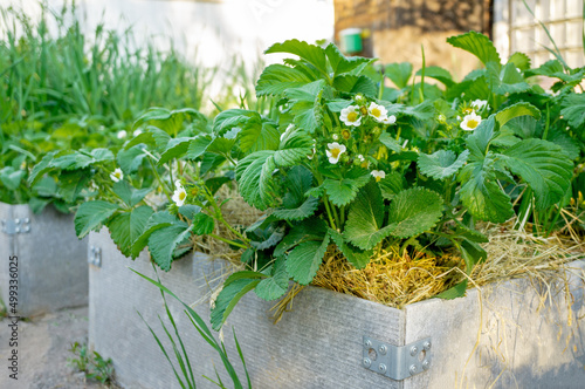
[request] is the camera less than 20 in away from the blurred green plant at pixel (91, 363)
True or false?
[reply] False.
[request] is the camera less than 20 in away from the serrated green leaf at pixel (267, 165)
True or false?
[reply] False.
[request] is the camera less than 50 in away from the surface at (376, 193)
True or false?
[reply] True.
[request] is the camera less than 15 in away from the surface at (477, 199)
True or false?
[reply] False.
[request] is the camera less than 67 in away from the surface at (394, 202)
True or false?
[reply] True.
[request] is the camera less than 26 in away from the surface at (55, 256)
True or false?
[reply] False.
